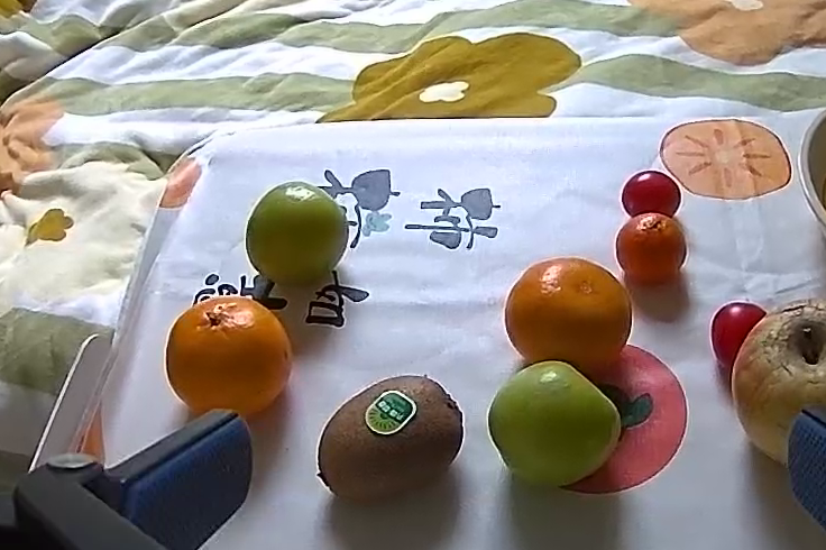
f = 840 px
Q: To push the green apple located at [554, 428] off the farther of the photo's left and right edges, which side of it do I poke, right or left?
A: Right
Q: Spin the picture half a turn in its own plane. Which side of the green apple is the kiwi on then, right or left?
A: Right
